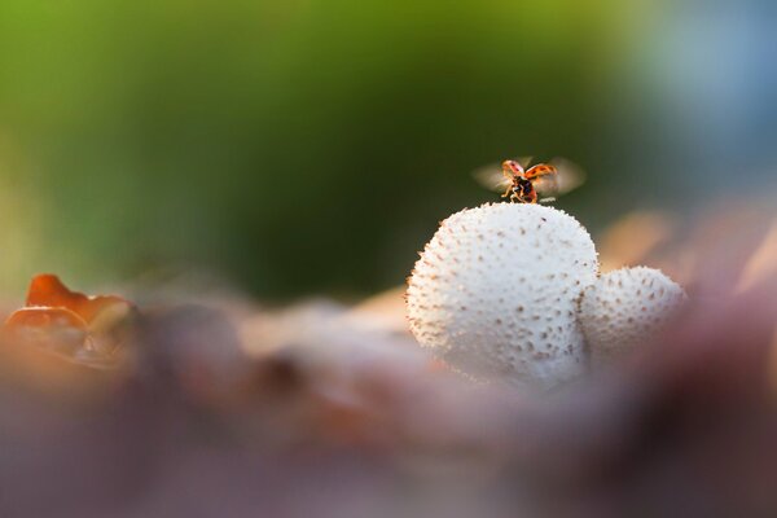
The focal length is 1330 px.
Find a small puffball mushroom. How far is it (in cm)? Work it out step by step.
Location: (504, 293)
Edges: (450, 364), (566, 214)
Size in pixels = √((566 − 450)² + (364 − 214)²) = 190 px
Real size ≈ 3.5 cm
Depth = focal length × real size ÷ size in pixels = 1330 × 3.5 ÷ 190 = 24.5 cm
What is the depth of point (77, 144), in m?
0.272
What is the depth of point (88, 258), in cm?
25.3
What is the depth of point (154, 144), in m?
0.269
